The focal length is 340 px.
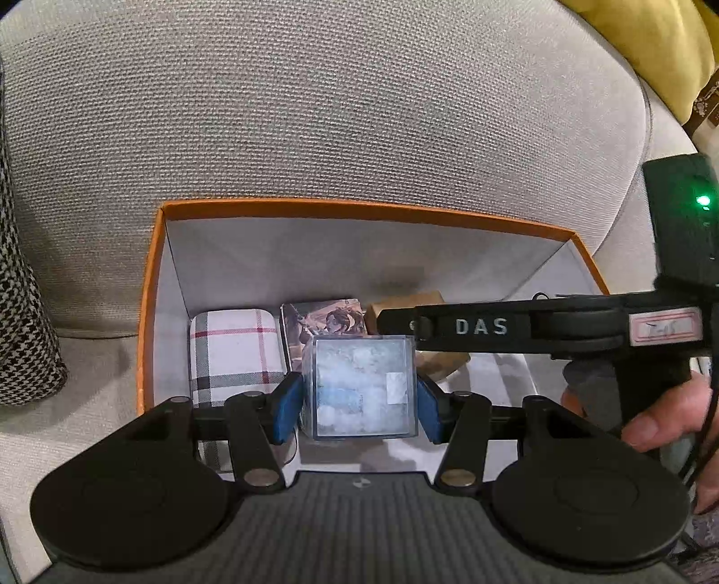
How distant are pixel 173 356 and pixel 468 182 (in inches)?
7.49

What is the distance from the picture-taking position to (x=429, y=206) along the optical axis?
0.644ft

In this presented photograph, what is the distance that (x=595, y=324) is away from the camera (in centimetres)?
9.1

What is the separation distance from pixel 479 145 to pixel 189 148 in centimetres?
15.6

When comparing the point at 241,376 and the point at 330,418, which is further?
the point at 241,376

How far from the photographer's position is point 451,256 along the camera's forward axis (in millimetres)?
227

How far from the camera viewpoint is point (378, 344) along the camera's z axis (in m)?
0.132

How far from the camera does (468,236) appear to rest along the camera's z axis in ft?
0.698

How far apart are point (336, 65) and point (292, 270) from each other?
0.384 feet

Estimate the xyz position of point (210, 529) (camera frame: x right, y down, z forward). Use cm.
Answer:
(-2.5, 3.9, 4.3)

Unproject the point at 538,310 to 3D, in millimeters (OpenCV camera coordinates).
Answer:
(59, 4, 102)

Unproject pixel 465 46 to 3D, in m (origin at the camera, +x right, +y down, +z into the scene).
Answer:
(0.055, -0.131, 0.134)

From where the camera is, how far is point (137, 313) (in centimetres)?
18.9

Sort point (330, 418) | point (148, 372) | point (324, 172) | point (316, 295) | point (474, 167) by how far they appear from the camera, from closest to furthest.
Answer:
point (148, 372), point (330, 418), point (324, 172), point (474, 167), point (316, 295)

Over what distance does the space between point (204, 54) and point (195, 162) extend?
0.051 m

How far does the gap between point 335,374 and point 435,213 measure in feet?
0.356

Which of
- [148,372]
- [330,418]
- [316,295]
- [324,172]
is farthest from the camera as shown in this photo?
[316,295]

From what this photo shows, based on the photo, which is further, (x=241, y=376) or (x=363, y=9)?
(x=241, y=376)

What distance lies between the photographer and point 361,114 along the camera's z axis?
0.477ft

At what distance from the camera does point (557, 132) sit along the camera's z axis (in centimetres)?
18.7

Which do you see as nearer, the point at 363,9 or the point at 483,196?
the point at 363,9

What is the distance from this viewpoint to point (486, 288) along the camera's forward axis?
11.05 inches

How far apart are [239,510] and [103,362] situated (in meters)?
0.203
